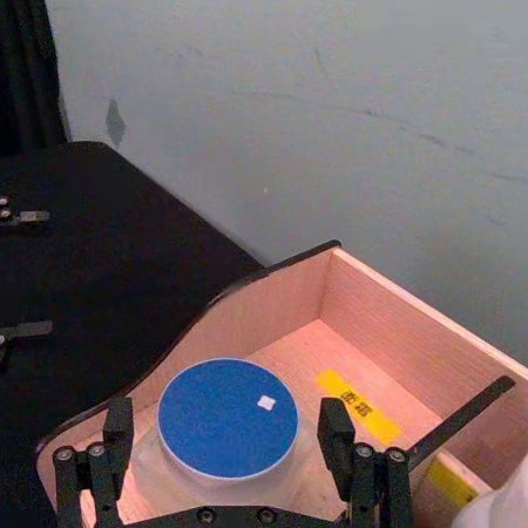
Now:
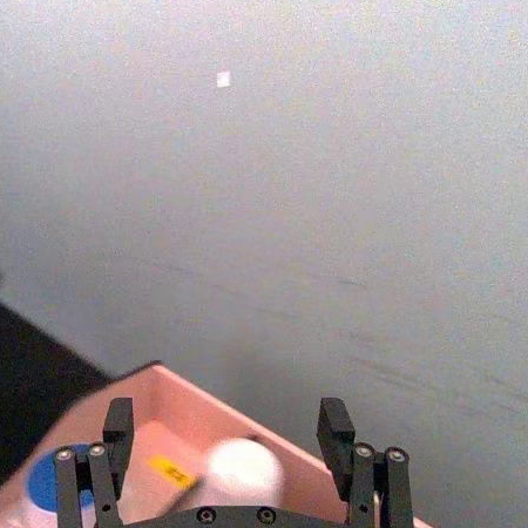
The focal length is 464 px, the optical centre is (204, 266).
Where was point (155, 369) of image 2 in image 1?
[333, 253]
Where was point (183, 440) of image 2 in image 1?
[363, 354]
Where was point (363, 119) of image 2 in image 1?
out of view
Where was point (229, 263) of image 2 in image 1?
[460, 99]
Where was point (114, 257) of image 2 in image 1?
[264, 97]
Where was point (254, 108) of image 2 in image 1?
out of view
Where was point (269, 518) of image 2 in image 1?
on the gripper
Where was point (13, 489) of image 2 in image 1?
[140, 398]
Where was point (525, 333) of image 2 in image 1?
out of view
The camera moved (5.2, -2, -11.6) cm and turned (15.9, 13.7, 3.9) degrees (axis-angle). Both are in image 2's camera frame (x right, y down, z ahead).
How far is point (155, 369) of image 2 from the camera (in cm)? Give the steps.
In image 1: (333, 253)
Lens distortion: small
Corrected for the turn = (333, 253) rotated by (-15.9, -13.7, -3.9) degrees = (224, 378)
Disparity in x = 224 - 155 = 69 px
Pixels from centre = 224 - 204 = 20 px
Depth = (focal length · move right - pixels from centre · move ahead) / disparity = (464 · 5.2 - 20 · (-11.6)) / 69 = (2412.8 - (-232)) / 69 = 2644.8 / 69 = 38.3 cm
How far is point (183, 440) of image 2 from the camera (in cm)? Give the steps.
In image 1: (363, 354)
Lens distortion: small
Corrected for the turn = (363, 354) rotated by (-15.9, -13.7, -3.9) degrees = (265, 482)
Disparity in x = 265 - 183 = 82 px
Pixels from centre = 265 - 204 = 61 px
Depth = (focal length · move right - pixels from centre · move ahead) / disparity = (464 · 5.2 - 61 · (-11.6)) / 82 = (2412.8 - (-707.6)) / 82 = 3120.4 / 82 = 38.1 cm
